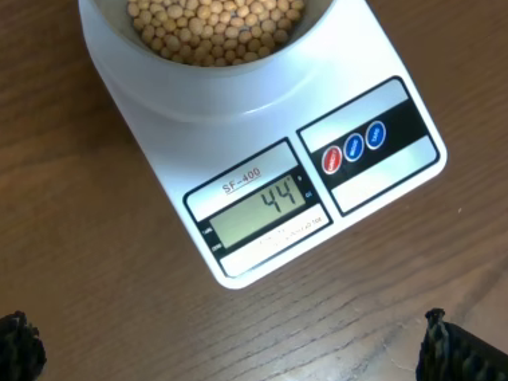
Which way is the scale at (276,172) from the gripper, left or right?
Easy: right.

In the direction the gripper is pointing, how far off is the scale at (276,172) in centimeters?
Looks like 15 cm.

